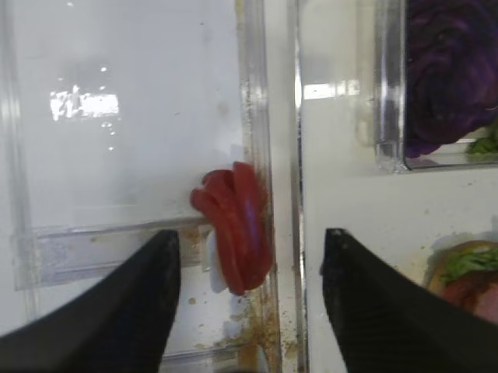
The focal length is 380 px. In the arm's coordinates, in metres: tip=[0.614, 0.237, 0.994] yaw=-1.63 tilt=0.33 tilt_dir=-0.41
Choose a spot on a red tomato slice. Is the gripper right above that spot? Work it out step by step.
Red tomato slice: pixel (203, 202)
Spot straight below the gripper: (228, 202)
Gap right in the image ≈ -0.015 m
Gap up in the image ≈ -0.001 m
Image right, in the arm's axes = (cos(yaw), sin(yaw)) = (cos(-1.63), sin(-1.63)) = (-0.059, -0.998)
Image up, in the arm's axes = (-sin(yaw), cos(yaw)) = (0.998, -0.059)
Move = gap right × image right + gap up × image up = -0.015 × (-0.059, -0.998) + (-0.001) × (0.998, -0.059) = (0.000, 0.015) m
Target = tip + move = (0.614, 0.237) + (0.000, 0.015) = (0.614, 0.252) m
Distance to move = √(0.000² + 0.015²) = 0.015 m
Lined up (within 0.02 m)? 0.015 < 0.02, so yes
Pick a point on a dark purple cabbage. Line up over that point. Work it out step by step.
Dark purple cabbage: pixel (452, 92)
Spot straight below the gripper: (228, 202)
Gap right in the image ≈ 0.155 m
Gap up in the image ≈ 0.070 m
Image right, in the arm's axes = (cos(yaw), sin(yaw)) = (cos(-1.63), sin(-1.63)) = (-0.059, -0.998)
Image up, in the arm's axes = (-sin(yaw), cos(yaw)) = (0.998, -0.059)
Move = gap right × image right + gap up × image up = 0.155 × (-0.059, -0.998) + 0.070 × (0.998, -0.059) = (0.061, -0.159) m
Target = tip + move = (0.614, 0.237) + (0.061, -0.159) = (0.675, 0.078) m
Distance to move = √(0.061² + (-0.159)²) = 0.170 m
Lined up before moving (within 0.02 m)? 0.170 ≥ 0.02, so no
